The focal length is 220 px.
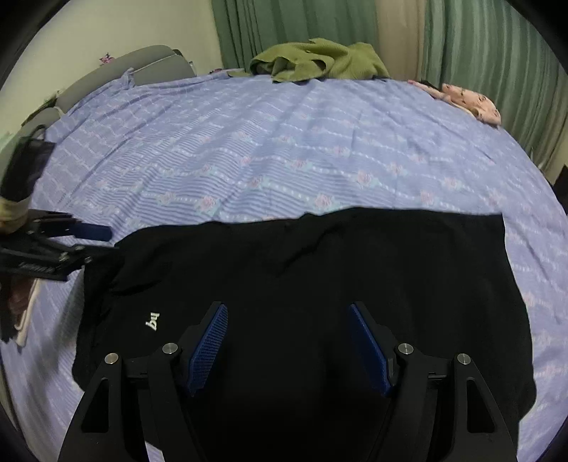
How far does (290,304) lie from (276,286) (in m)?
0.02

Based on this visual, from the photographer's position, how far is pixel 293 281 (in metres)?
0.18

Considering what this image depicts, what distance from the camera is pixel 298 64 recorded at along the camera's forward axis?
0.60m

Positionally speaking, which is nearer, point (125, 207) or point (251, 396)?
point (251, 396)

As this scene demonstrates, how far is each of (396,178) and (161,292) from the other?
295mm

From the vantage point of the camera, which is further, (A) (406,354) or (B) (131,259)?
(B) (131,259)

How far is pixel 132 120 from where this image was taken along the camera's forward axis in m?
0.52

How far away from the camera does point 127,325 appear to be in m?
0.14

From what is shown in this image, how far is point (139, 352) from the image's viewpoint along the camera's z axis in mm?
130

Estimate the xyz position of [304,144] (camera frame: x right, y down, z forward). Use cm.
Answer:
(2.6, -15.0, 30.5)

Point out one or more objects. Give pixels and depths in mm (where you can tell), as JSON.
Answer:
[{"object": "lilac flowered bedsheet", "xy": [284, 149], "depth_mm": 298}, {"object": "pink patterned cloth", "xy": [472, 103]}, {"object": "black pants", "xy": [319, 284], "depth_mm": 175}, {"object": "crumpled green cloth", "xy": [319, 60], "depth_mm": 588}]

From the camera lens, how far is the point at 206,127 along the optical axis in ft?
1.27

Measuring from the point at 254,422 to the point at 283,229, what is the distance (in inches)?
6.60

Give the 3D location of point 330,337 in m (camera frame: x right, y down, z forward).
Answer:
(0.031, 0.068, 0.148)

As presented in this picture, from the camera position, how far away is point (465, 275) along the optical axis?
161 mm

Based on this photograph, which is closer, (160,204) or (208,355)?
(208,355)

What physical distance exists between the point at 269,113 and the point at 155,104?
1.872ft

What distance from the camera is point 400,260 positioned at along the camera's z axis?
6.94 inches
